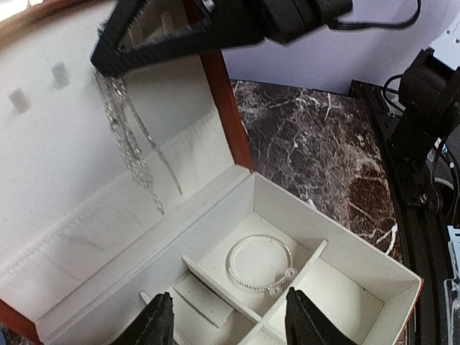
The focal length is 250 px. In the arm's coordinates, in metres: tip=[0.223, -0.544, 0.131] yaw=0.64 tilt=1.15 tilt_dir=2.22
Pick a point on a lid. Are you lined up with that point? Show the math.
Lid: pixel (74, 208)
Spot straight below the gripper: (230, 328)
Gap right in the picture ≈ -0.095 m
Gap up in the picture ≈ 0.050 m
Picture right, in the arm's axes = (cos(yaw), sin(yaw)) = (cos(0.64), sin(0.64)) = (0.802, 0.597)
Picture up, in the arm's axes = (-sin(yaw), cos(yaw)) = (-0.597, 0.802)
Move = gap right * picture right + gap up * picture up = -0.095 * (0.802, 0.597) + 0.050 * (-0.597, 0.802) = (-0.106, -0.017) m
New position = tip + move = (0.223, -0.544) + (-0.106, -0.017) = (0.117, -0.561) m
Length of the move = sqrt((-0.106)^2 + (-0.017)^2) = 0.107 m
Lined up (within 0.02 m)? 0.107 >= 0.02, so no
